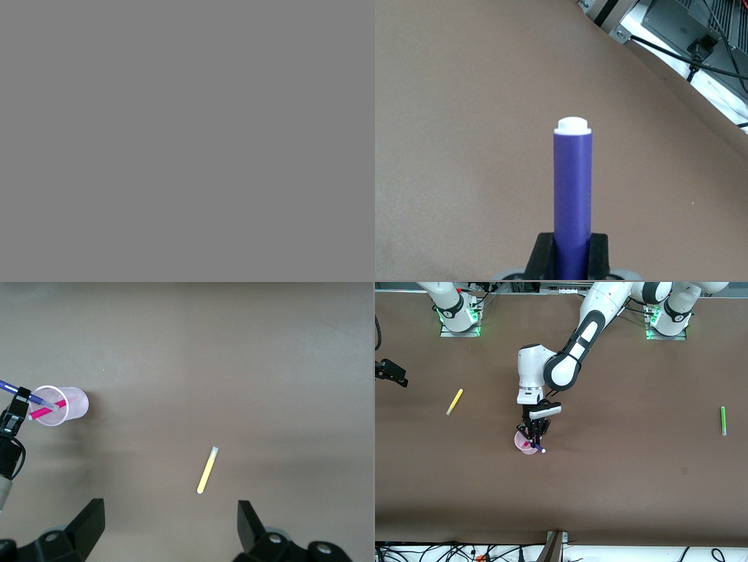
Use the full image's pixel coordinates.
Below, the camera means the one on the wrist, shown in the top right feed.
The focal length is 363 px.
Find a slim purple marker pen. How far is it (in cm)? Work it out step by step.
Position in the image: (571, 218)
Opposite edges: (553, 228), (590, 228)
Span in pixels = 590 − 553 = 37 px
Physical span ≈ 1.5 cm
Distance = focal length × physical span / span in pixels = 363 × 1.5 / 37 = 14.7 cm
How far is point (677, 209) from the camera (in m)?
0.356
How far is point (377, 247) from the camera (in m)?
0.220
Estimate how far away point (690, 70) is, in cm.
50.7
